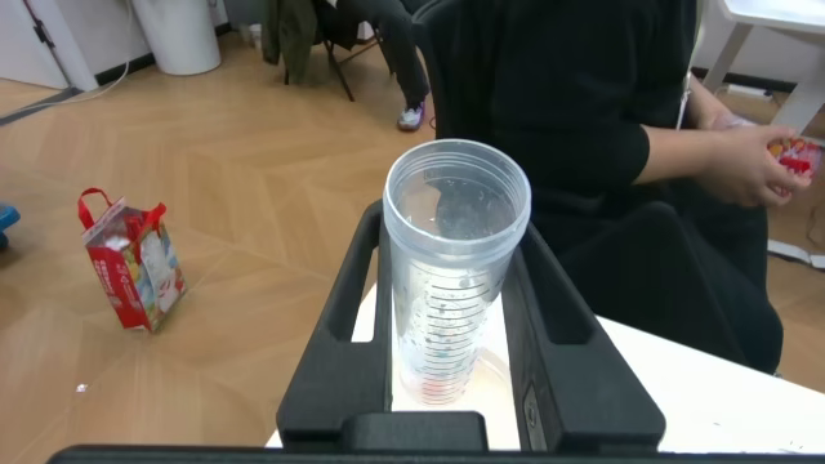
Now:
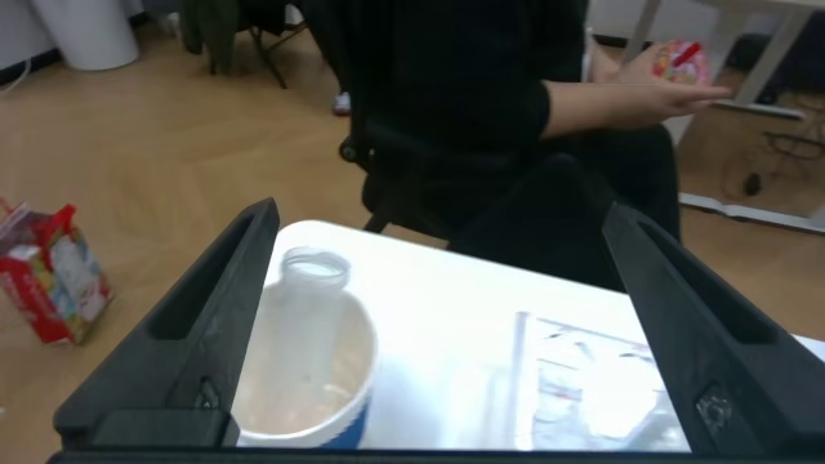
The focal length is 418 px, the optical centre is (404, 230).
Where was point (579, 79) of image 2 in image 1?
[675, 123]
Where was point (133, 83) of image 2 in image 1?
[214, 88]
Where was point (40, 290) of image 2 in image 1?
[129, 280]
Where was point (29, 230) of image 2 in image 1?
[122, 222]
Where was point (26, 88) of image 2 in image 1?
[123, 88]
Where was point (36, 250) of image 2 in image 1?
[127, 242]
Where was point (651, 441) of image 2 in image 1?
out of view
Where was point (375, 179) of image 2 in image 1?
[456, 203]
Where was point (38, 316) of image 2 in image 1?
[122, 303]
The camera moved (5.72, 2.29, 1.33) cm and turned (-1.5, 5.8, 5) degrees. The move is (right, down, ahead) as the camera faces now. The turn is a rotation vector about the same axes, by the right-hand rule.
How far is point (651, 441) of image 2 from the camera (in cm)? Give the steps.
Match in image 1: out of view, so can't triangulate
Depth by eye ≈ 16.6 cm
